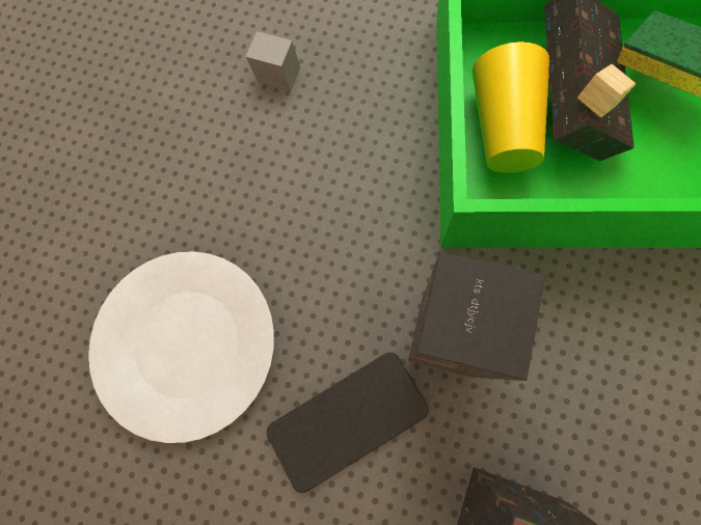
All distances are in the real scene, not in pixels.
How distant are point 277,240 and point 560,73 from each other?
35.4cm

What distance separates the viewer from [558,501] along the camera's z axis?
0.430 meters

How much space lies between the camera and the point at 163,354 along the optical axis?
518 mm

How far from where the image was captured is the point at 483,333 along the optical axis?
0.298 metres

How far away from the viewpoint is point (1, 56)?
0.636 meters

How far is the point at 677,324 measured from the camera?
47.8 centimetres

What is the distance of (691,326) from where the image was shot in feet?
1.563

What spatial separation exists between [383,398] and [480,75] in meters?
0.360

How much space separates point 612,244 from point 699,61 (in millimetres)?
196

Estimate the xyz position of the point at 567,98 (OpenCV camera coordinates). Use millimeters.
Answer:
(222, -168, 472)

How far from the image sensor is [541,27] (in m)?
0.570

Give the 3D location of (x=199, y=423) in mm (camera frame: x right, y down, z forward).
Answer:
(-157, 169, 487)

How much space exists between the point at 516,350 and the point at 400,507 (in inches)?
10.30

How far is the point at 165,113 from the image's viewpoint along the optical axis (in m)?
0.593

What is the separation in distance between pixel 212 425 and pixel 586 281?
0.426 m

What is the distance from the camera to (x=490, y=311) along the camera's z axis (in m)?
0.301

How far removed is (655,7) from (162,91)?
1.991ft

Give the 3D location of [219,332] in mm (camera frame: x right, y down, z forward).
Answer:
(-144, 78, 518)
